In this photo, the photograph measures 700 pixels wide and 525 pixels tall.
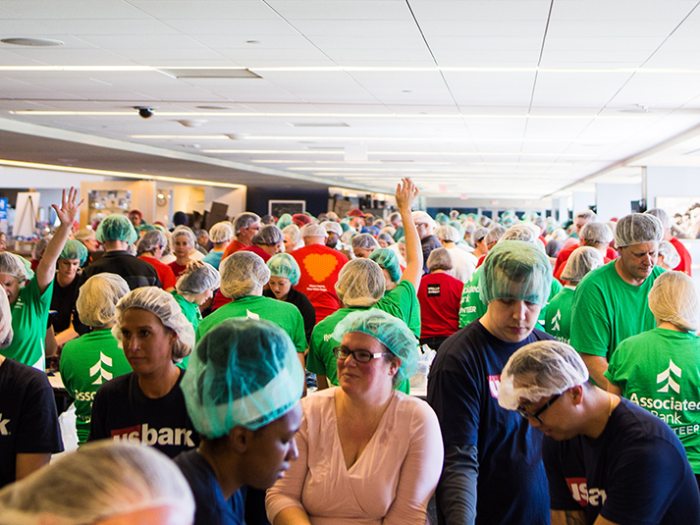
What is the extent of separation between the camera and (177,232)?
7.07 m

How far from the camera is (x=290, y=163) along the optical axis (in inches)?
680

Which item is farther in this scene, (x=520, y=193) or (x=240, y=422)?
(x=520, y=193)

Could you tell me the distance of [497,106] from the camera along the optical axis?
835 cm

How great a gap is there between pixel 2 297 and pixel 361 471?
1425 mm

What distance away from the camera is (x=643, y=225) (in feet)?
11.9

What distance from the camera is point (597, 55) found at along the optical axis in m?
5.43

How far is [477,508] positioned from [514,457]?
0.68ft

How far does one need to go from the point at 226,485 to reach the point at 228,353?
28 centimetres

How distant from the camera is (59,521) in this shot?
0.81 m

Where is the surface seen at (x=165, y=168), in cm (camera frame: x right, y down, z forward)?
(-496, -253, 1838)

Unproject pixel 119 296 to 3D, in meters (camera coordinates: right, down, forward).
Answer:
(-1.07, 0.16, 3.16)

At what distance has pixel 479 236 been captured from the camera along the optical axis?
9258 mm

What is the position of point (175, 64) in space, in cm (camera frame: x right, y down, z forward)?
(-156, -178, 612)

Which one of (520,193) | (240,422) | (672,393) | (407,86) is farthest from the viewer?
(520,193)

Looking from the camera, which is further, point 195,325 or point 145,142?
point 145,142

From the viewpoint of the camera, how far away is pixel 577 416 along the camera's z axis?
1.83 metres

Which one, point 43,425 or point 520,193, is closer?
point 43,425

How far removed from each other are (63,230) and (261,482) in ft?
9.42

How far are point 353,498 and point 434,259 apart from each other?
372 cm

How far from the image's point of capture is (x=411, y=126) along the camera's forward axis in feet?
33.3

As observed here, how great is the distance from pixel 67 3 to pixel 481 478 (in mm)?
3823

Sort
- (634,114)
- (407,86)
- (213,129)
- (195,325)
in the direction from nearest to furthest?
(195,325) → (407,86) → (634,114) → (213,129)
